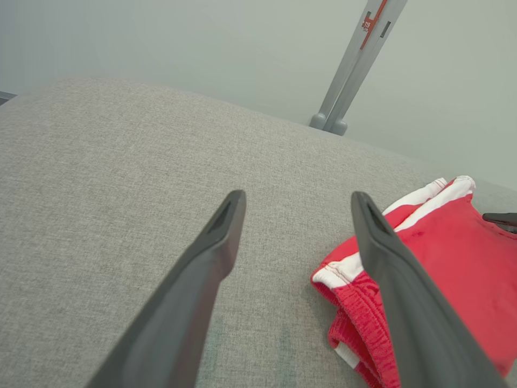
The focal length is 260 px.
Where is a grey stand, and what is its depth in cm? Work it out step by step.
Position in the image: (355, 64)
Opposite edges: (343, 55), (370, 68)
Size in pixels = √((370 − 343)² + (68 − 55)²) = 30 px
True size ≈ 7.6 cm
Depth = focal length × true size ÷ size in pixels = 260 × 7.6 ÷ 30 = 65.9 cm
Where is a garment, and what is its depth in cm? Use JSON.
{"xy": [462, 264], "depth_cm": 26.4}
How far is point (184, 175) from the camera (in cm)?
25.5
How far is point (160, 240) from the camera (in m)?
0.20
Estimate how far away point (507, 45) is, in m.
0.60
